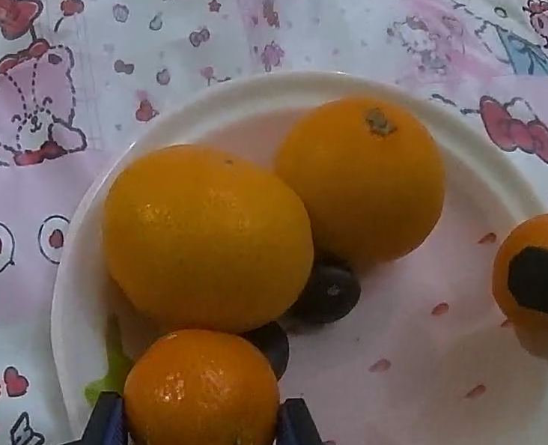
what is distance of the spot at pixel [110, 164] to the camera
Give it in inches. -> ~6.1 inches.
what is distance of the spot at pixel [235, 426] to the camera
Give it in inches. -> ~3.9 inches.
what is distance of the spot at pixel [424, 40] to the camera
Give it in inches. -> ~8.9 inches.
